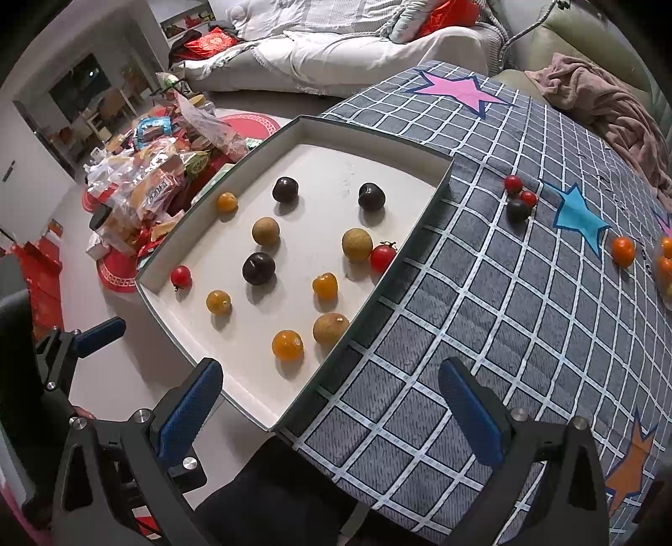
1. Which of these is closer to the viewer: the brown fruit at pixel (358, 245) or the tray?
brown fruit
